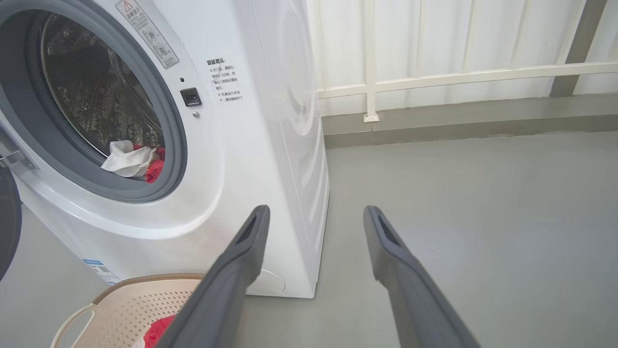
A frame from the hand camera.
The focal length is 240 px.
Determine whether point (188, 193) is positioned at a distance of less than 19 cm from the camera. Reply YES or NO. NO
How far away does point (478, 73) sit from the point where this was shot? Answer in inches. around 35 in
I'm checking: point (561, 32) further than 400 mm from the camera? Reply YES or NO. YES
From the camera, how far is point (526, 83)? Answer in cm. around 95 cm
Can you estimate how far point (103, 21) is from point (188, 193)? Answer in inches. around 10 in
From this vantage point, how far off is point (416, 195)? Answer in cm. around 70 cm
